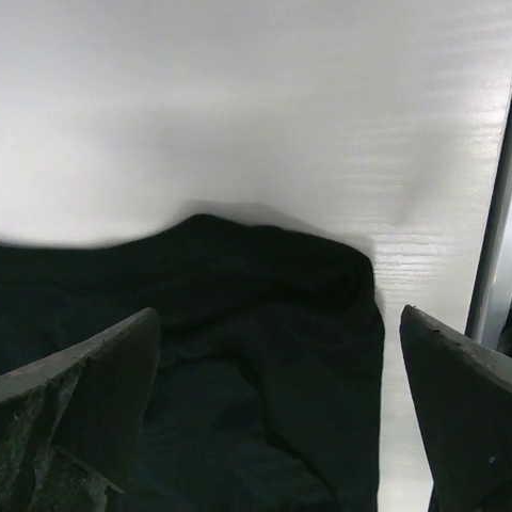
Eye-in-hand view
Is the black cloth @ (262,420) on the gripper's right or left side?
left
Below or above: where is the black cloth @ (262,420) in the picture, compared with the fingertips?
below
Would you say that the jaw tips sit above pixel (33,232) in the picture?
no
